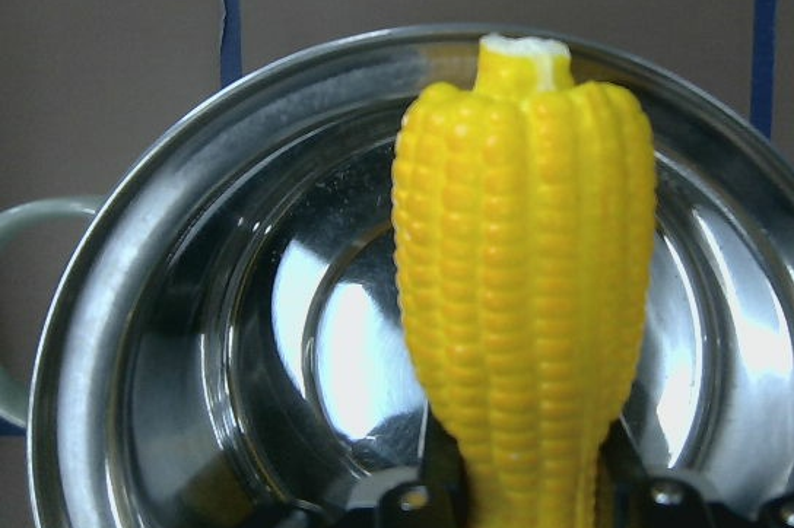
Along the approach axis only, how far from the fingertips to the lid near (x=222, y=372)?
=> 8.7 centimeters or so.
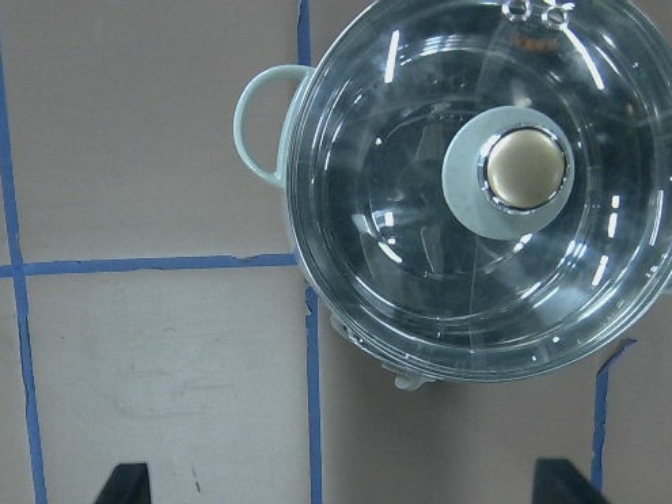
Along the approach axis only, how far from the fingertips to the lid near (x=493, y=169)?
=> 17.0 centimeters or so.
